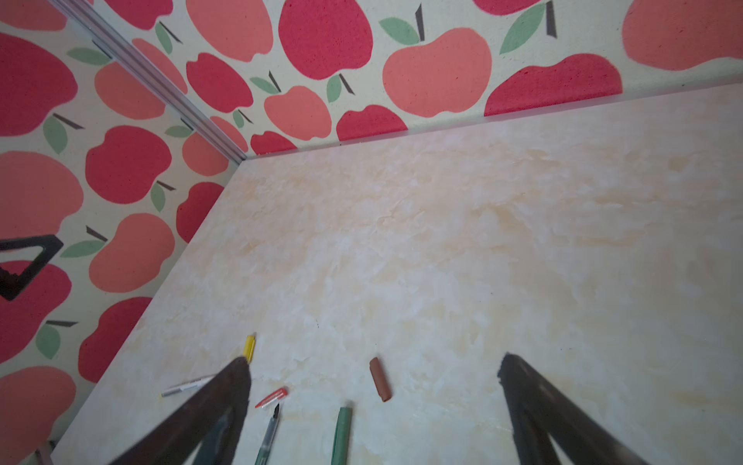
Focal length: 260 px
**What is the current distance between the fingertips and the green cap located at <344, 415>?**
25.5 cm

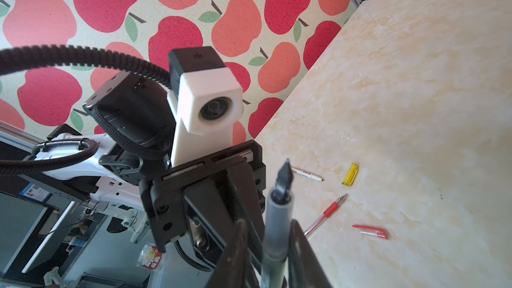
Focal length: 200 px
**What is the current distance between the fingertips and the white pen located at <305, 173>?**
37.1 cm

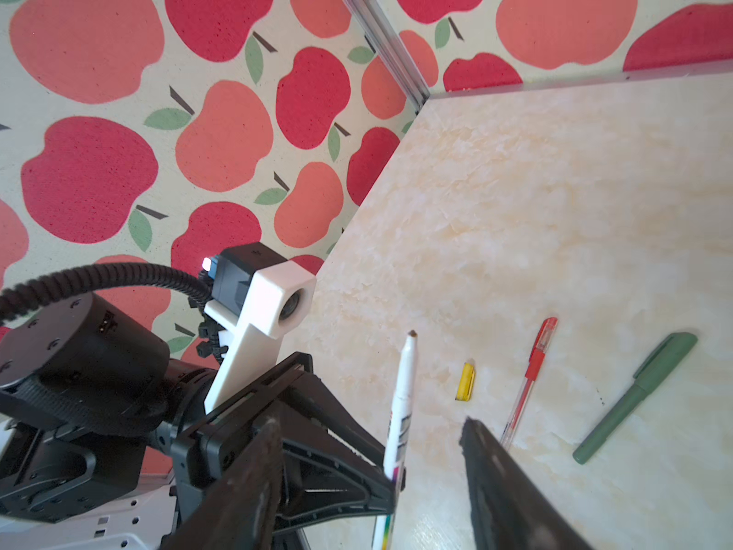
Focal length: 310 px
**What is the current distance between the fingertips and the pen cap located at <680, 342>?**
31.1 cm

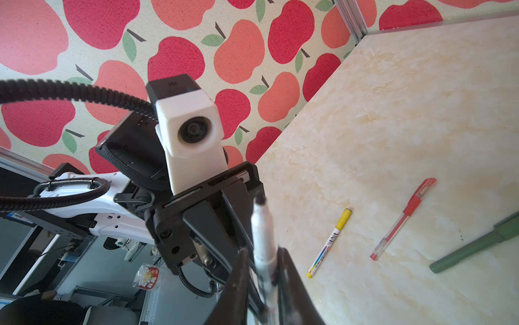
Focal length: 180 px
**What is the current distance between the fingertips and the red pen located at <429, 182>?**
32.7 cm

